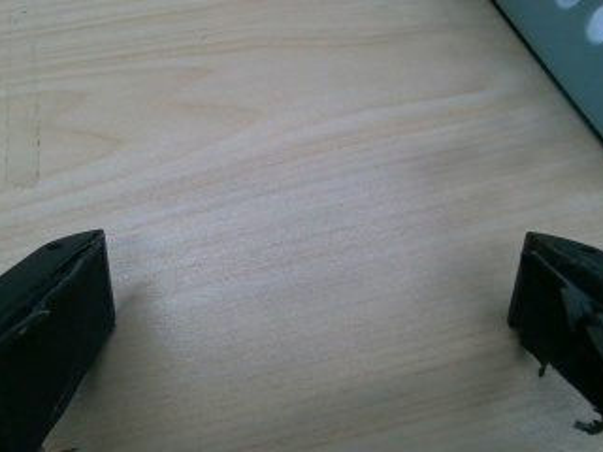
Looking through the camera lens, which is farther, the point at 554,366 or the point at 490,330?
the point at 490,330

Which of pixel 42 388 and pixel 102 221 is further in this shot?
pixel 102 221

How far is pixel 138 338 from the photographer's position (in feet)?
0.304

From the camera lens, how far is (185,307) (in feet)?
0.317

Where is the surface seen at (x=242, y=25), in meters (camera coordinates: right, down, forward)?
(-0.021, -0.070, 0.140)

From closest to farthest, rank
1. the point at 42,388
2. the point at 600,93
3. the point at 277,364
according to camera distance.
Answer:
the point at 42,388, the point at 277,364, the point at 600,93

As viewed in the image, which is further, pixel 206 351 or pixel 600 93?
pixel 600 93

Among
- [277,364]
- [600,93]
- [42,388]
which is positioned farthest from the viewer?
[600,93]

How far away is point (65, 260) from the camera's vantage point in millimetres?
70

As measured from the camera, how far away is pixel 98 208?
0.107 m

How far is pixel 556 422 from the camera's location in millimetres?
91

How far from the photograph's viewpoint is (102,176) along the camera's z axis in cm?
11.1

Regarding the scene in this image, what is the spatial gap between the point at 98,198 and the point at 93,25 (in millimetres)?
71

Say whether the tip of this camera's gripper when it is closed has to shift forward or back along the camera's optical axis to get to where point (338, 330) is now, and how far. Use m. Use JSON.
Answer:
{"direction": "back", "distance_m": 0.017}

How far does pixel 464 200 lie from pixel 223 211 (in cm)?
6.5

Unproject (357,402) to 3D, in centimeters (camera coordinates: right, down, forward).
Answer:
(1.2, 3.8, 9.0)

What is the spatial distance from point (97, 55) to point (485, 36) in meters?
0.131

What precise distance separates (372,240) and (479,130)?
0.166ft

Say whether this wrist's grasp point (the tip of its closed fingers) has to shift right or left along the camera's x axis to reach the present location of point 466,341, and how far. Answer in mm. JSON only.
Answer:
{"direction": "right", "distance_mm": 36}

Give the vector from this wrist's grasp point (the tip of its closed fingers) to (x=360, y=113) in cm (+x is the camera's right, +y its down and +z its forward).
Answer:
(1.6, -4.2, 1.2)

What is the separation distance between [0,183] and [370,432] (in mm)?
115

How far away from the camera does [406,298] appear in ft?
0.331

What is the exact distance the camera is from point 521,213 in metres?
0.113

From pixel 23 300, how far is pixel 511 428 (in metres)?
0.098

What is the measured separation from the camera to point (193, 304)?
0.097 meters

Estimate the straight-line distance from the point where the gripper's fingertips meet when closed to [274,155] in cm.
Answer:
3.0

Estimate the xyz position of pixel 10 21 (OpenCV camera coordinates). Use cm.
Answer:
(-10.2, -7.2, 13.6)
